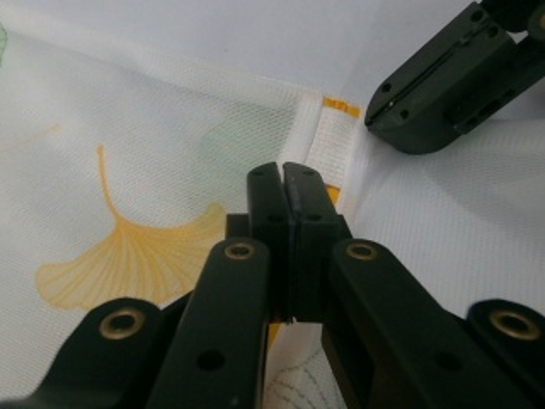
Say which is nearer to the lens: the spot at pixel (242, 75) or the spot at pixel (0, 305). The spot at pixel (0, 305)
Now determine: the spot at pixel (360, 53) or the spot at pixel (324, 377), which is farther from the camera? The spot at pixel (360, 53)
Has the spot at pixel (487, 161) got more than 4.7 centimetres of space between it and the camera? Yes
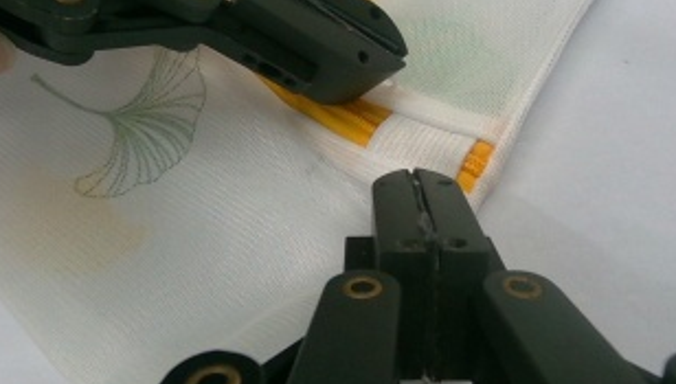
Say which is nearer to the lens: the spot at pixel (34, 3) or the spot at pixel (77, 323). The spot at pixel (34, 3)
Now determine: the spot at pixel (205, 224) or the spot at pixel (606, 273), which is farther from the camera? The spot at pixel (205, 224)
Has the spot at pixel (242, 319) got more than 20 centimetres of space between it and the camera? No
